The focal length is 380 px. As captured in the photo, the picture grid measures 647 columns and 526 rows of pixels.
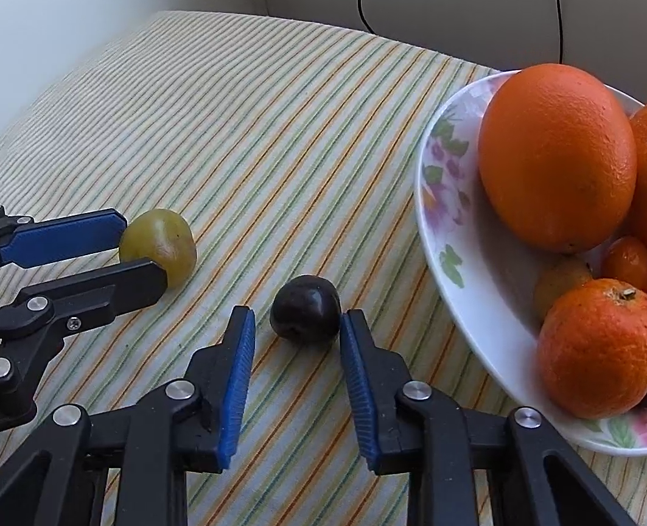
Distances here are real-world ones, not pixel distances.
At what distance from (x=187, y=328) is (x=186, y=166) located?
93mm

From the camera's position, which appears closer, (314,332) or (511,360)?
(511,360)

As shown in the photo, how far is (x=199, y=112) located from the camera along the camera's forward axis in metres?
0.213

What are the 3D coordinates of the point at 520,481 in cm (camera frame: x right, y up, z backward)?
(3.9, -4.4, -5.7)

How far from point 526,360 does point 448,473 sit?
55 millimetres

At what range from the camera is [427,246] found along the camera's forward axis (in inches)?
4.34

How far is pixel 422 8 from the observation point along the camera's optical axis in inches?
14.27

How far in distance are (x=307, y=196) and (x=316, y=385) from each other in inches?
3.30

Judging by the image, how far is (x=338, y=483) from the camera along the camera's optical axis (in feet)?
0.350

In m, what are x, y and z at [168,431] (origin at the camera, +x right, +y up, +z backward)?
(-0.030, -0.035, -0.066)

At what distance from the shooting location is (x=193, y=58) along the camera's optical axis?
0.250 meters

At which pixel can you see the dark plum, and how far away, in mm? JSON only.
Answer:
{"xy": [307, 309], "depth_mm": 122}

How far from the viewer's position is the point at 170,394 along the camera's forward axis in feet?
0.252

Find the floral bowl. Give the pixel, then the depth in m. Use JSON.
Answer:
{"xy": [443, 181], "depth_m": 0.130}

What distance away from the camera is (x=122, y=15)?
12.13 inches

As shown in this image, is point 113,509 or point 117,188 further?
point 117,188

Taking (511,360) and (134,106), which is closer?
(511,360)

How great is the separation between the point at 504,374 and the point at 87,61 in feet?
1.386

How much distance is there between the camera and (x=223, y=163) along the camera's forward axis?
184 millimetres
